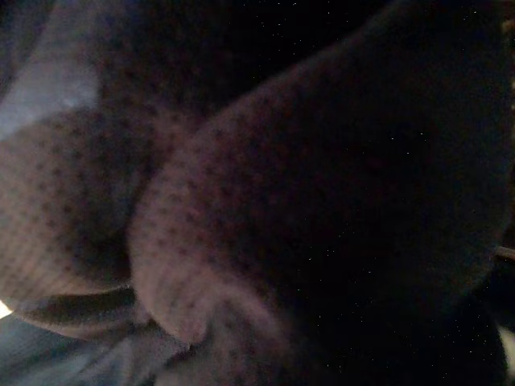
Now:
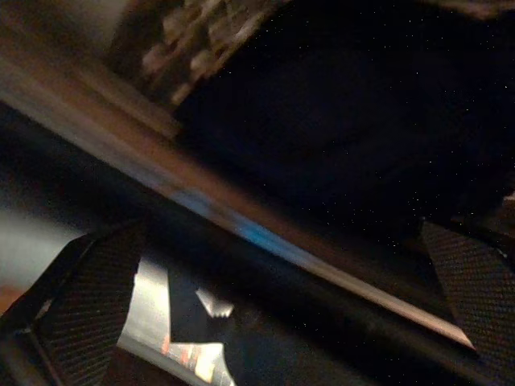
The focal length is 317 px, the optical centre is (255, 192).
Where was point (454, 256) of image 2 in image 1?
on the gripper
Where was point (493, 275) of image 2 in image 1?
on the gripper
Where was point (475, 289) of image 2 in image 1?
on the gripper
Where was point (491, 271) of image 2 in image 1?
on the gripper
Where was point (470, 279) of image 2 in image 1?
on the gripper
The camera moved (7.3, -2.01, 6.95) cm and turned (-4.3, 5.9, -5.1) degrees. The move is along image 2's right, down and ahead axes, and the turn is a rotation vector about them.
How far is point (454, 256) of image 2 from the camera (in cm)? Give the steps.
Match in image 1: it moves with the camera, so can't triangulate
Depth ~ 8.2 cm
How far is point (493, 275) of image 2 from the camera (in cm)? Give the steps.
Match in image 1: it moves with the camera, so can't triangulate
Depth ~ 7.1 cm
